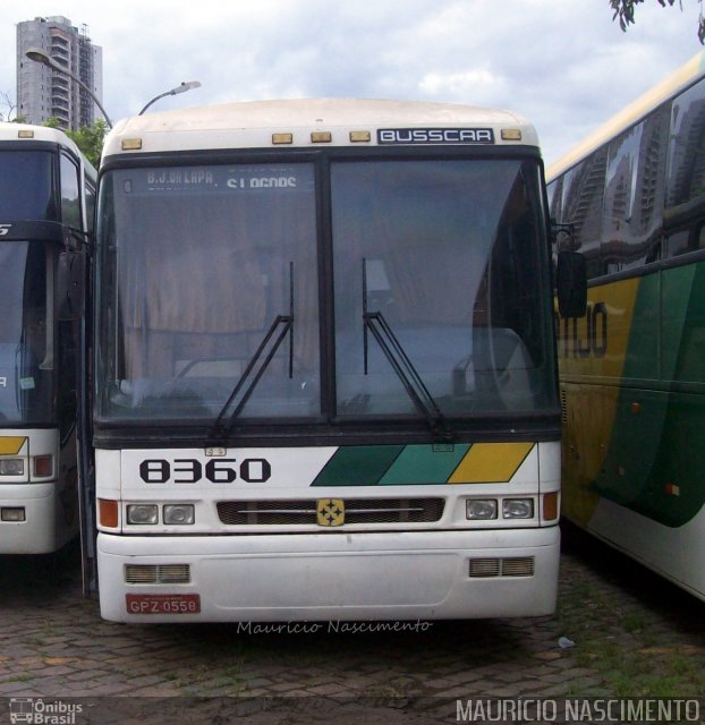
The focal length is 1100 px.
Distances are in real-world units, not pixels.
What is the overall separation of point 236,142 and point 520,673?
336cm

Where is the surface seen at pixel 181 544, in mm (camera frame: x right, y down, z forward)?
(-907, 967, 5844)

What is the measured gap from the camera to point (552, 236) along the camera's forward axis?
6.27 metres

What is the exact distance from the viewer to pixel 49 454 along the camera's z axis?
25.1ft

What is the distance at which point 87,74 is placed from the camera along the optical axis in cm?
5088

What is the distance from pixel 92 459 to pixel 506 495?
2.74 metres

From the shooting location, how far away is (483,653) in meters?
6.52

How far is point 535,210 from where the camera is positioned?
6.15 meters

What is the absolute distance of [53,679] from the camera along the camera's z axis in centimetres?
604

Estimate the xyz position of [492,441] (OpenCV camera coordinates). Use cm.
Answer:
(75, 42, 589)

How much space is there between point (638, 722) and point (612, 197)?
424cm

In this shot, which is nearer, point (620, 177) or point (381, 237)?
point (381, 237)

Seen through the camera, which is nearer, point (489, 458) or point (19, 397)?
point (489, 458)

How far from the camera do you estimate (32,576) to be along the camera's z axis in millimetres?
9078

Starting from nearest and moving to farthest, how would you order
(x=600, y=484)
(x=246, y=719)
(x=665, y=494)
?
(x=246, y=719), (x=665, y=494), (x=600, y=484)

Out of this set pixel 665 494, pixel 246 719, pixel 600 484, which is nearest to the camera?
pixel 246 719

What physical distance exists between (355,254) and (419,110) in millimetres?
1065

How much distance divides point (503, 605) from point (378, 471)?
98 centimetres

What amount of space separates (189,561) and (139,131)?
7.96 feet

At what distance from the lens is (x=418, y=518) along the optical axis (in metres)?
5.91

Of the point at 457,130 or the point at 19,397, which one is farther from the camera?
the point at 19,397

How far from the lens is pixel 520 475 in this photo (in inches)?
233

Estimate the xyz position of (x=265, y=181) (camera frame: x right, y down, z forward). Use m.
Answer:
(-0.49, -1.01, 6.16)
